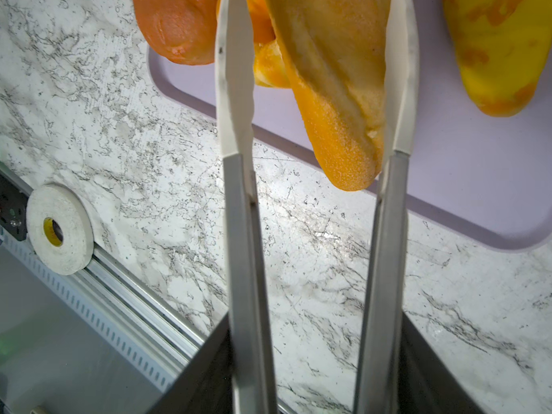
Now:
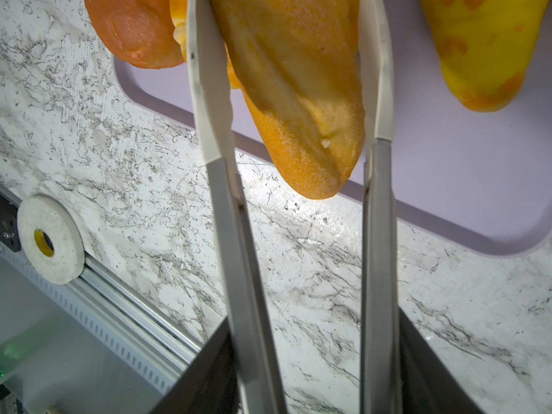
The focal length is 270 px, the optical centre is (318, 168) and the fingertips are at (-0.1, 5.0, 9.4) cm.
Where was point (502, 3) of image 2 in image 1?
[520, 21]
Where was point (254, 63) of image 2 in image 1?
[314, 61]
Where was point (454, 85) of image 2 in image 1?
[473, 91]
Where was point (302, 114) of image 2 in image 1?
[353, 107]
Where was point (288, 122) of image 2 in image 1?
[343, 114]
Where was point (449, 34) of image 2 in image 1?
[472, 45]
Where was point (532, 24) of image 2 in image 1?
[544, 41]
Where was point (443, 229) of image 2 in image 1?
[456, 225]
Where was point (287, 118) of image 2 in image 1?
[342, 110]
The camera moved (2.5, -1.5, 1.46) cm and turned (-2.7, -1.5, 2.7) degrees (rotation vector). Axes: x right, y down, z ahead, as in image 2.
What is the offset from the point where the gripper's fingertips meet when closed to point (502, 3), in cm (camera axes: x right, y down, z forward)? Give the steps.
Match in image 1: (520, 21)
Lens distortion: small
With the camera's turn undone = (520, 21) rotated by (2.7, 1.5, -2.7) degrees = (529, -9)
Disparity in x = 529 - 502 = 27 px
Pixels from centre = 529 - 318 = 211 px
Depth = (focal length × move right - pixels from centre × move ahead) / disparity = (270 × 2.5 - 211 × 1.46) / 27 = (675 - 308.06) / 27 = 366.94 / 27 = 13.6 cm
Right of the camera ≈ 9.3 cm
Down from the camera ≈ -7.8 cm
Offset = (right, down, depth) - fingertips = (9.3, -7.8, 13.6) - (-0.1, 5.0, 9.4) = (9.4, -12.8, 4.2) cm
Is that point where the fingertips would close? no
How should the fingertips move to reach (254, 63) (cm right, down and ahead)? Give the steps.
Match in image 1: (314, 61)
Lens distortion: small
With the camera's turn undone = (314, 61) rotated by (2.7, 1.5, -2.7) degrees = (316, 46)
Disparity in x = 316 - 254 = 62 px
Pixels from centre = 316 - 318 = -2 px
Depth = (focal length × move right - pixels from centre × move ahead) / disparity = (270 × 2.5 - (-2) × 1.46) / 62 = (675 - (-2.92)) / 62 = 677.92 / 62 = 10.9 cm
Right of the camera ≈ -2.6 cm
Down from the camera ≈ -4.0 cm
Offset = (right, down, depth) - fingertips = (-2.6, -4.0, 10.9) - (-0.1, 5.0, 9.4) = (-2.5, -9.0, 1.5) cm
Is that point where the fingertips would close? no
